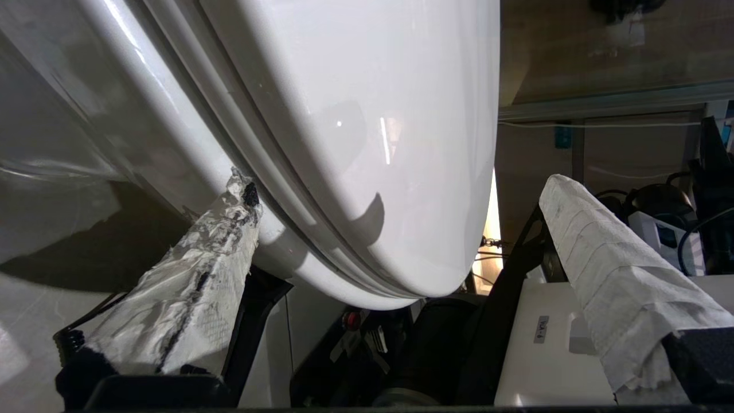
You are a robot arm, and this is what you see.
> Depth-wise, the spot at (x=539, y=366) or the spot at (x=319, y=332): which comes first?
The spot at (x=539, y=366).
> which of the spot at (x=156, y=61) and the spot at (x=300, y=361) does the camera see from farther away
The spot at (x=300, y=361).
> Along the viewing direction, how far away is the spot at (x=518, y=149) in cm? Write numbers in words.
One hundred thirty-two centimetres.
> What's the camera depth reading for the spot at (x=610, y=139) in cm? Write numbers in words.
One hundred sixteen centimetres.
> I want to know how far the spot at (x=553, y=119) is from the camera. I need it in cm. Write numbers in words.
One hundred twenty-four centimetres.
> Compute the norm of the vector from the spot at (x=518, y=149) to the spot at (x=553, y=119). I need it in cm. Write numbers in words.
Fifteen centimetres.
